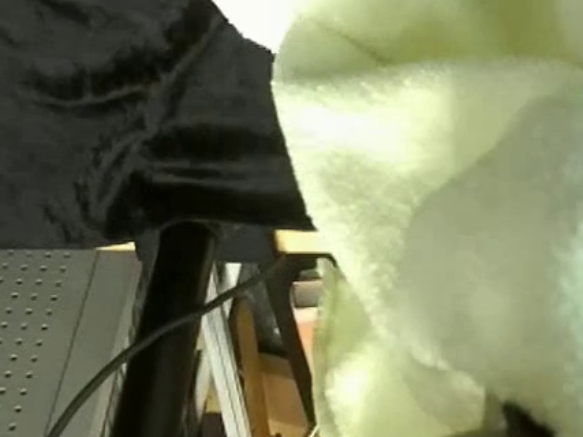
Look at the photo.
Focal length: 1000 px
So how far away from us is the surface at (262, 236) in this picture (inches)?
20.6 in.
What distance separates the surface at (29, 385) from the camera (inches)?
47.6 in.
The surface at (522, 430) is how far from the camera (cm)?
13.6 cm.
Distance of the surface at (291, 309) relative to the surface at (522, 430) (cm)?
97.1 cm.
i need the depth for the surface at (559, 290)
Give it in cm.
13.3 cm.
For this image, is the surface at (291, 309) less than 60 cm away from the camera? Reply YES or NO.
NO.
